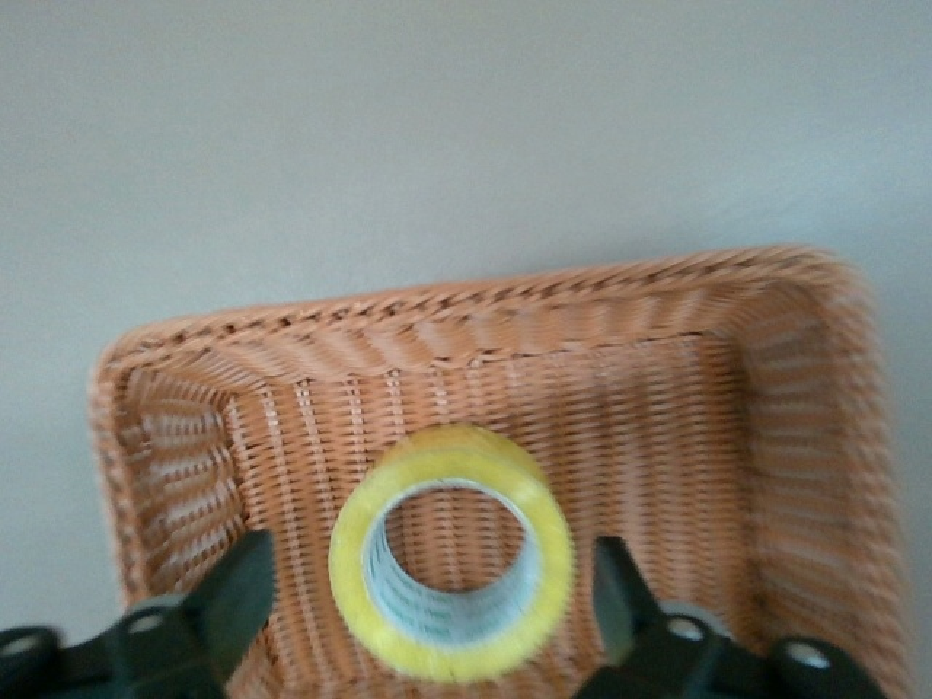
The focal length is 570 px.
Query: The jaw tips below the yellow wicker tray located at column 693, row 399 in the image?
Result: Yes.
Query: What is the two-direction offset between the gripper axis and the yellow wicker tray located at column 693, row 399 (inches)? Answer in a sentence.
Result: The gripper should go 5.0 inches to the right and 1.1 inches up.
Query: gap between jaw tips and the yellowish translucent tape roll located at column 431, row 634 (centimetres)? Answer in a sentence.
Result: From the end effector fingertips to the yellowish translucent tape roll located at column 431, row 634 it is 12.9 centimetres.
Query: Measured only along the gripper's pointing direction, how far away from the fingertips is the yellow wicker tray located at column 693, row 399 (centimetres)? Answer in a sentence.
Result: The approach-axis offset between the TCP and the yellow wicker tray located at column 693, row 399 is 13.6 centimetres.
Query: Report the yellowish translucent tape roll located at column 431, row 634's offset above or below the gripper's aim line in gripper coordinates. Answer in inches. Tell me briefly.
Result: It's 3.2 inches down.
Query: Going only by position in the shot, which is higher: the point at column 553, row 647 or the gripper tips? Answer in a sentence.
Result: The gripper tips are higher in the shot.
